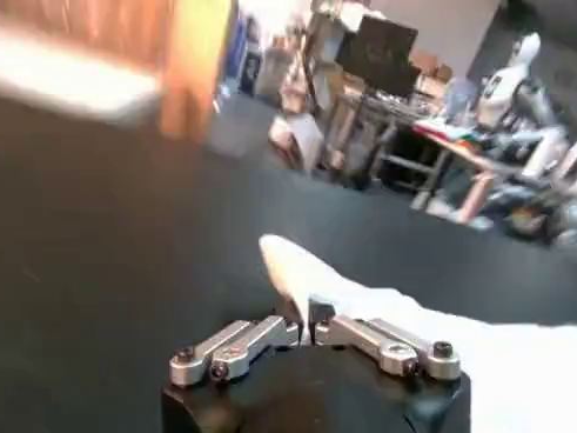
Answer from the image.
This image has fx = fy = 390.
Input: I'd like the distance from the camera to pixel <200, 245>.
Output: It's about 350 mm away.
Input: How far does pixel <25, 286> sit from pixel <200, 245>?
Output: I get 140 mm.
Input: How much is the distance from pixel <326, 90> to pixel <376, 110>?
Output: Around 1504 mm, point to point.
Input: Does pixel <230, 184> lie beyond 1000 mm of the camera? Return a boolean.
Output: false
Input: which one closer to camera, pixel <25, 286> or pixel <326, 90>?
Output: Pixel <25, 286> sits closer.
